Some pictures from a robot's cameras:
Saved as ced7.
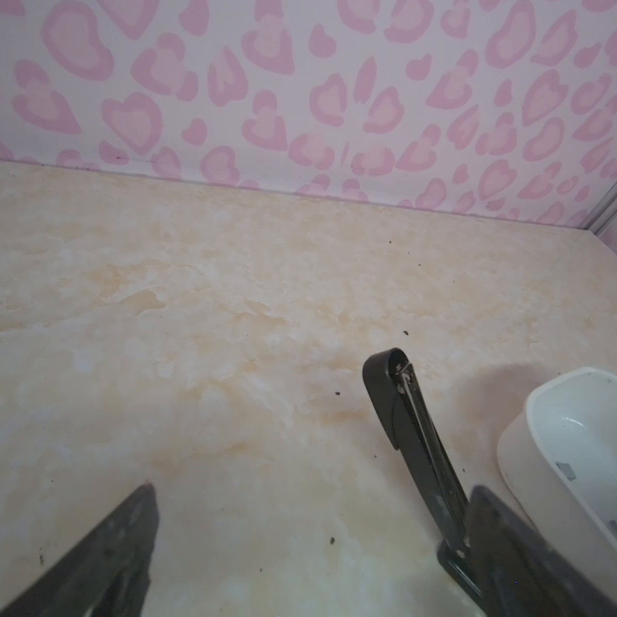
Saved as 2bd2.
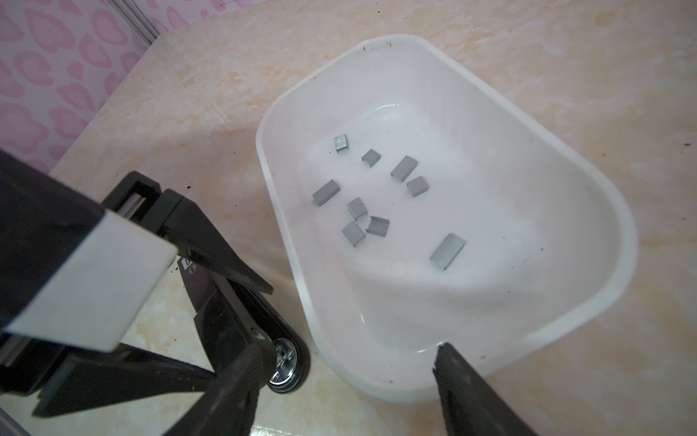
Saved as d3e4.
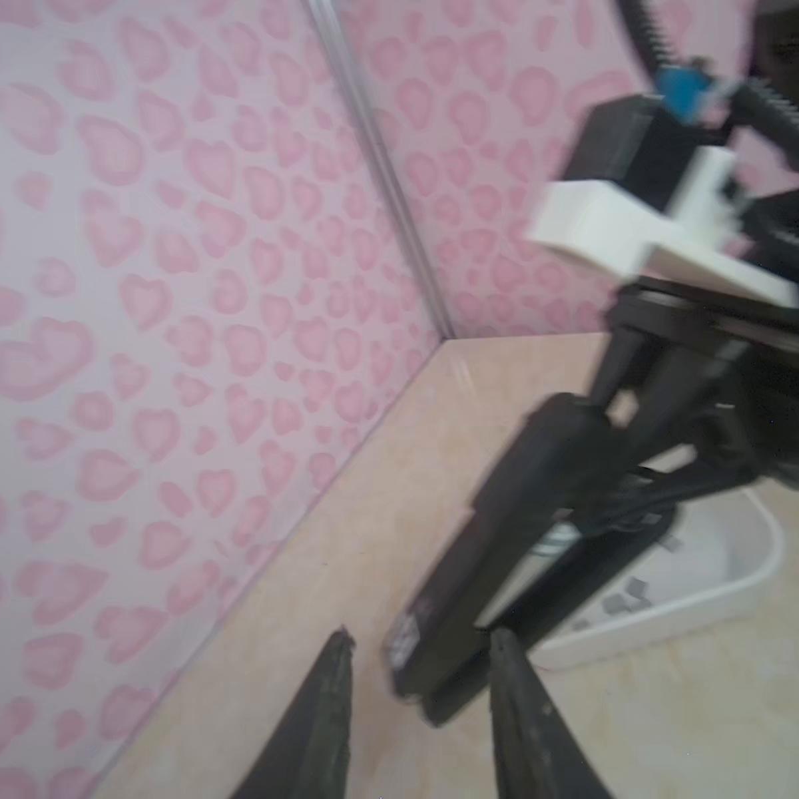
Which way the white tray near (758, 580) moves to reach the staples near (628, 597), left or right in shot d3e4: left.
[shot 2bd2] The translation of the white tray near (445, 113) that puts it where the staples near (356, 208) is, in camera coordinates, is 7 cm to the left, 7 cm down and 1 cm forward.
